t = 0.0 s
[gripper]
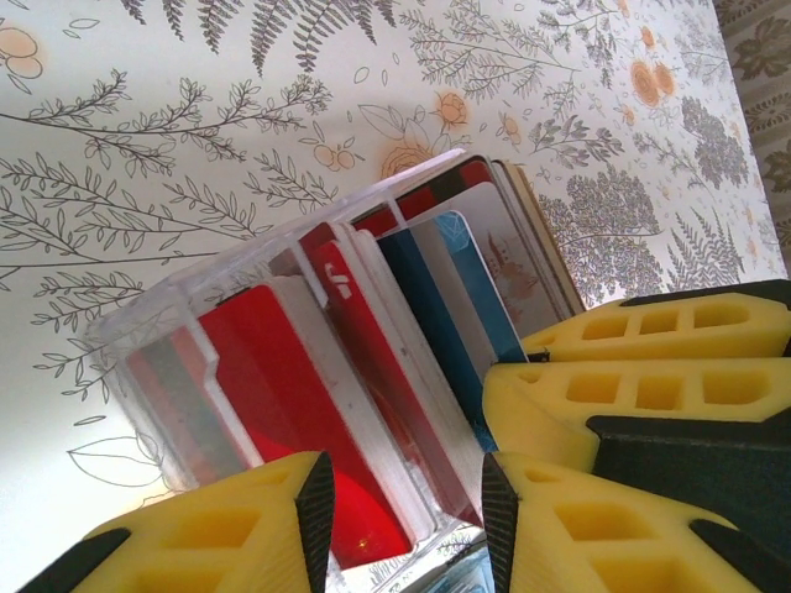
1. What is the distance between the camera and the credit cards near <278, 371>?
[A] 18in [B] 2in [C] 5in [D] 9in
C
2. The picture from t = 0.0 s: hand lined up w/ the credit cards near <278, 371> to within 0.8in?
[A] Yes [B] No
B
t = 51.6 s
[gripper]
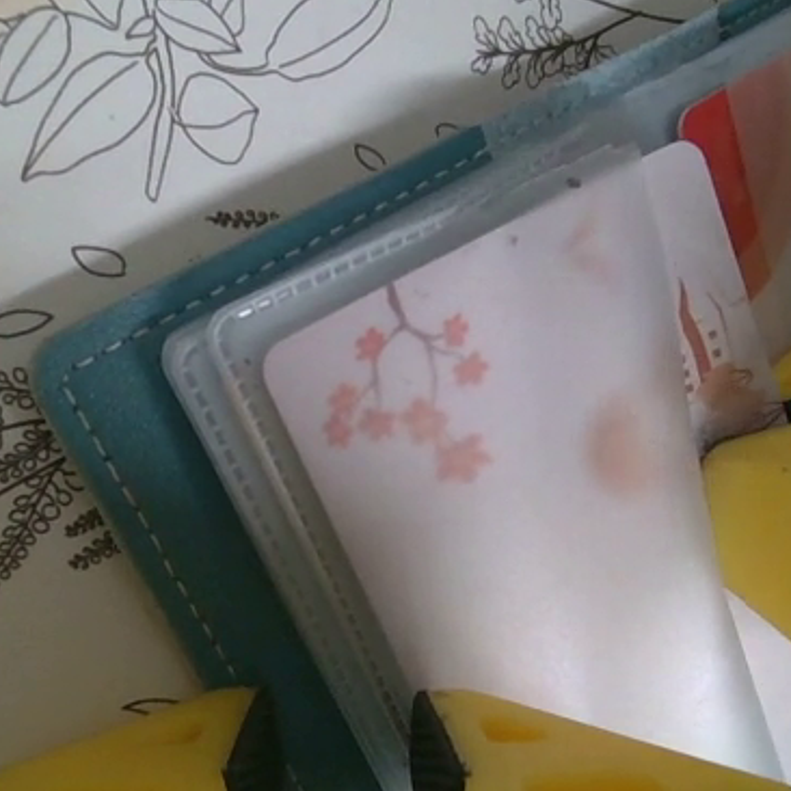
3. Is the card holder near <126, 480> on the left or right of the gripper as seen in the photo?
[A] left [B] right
A
